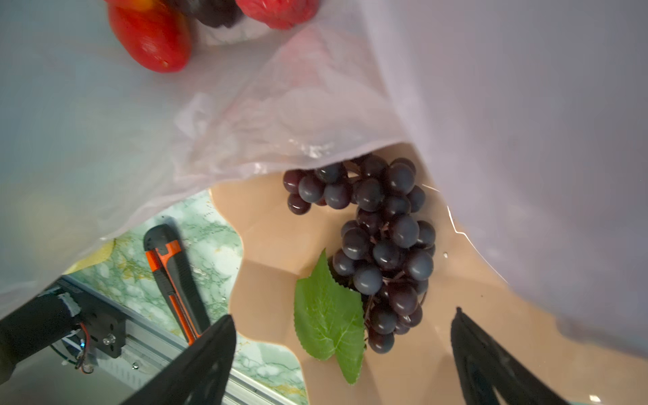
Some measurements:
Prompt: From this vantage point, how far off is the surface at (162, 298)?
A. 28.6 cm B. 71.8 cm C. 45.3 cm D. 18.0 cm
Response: A.

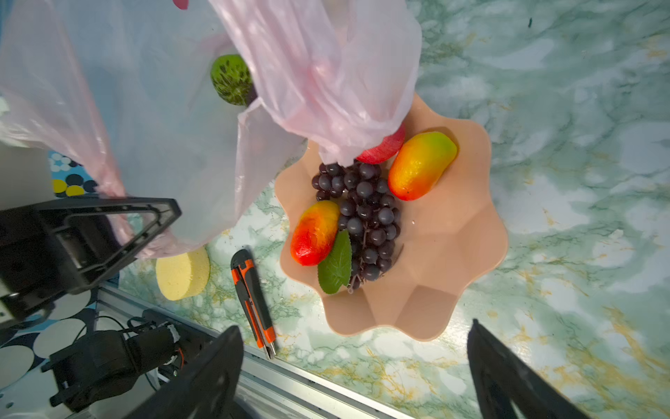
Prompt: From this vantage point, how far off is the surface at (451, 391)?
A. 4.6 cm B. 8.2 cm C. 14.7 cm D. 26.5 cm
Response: D.

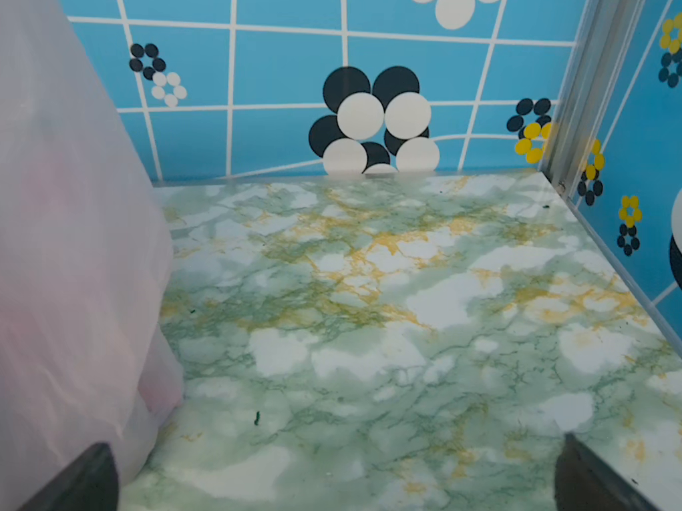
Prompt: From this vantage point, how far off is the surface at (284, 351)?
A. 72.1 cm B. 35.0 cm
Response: B.

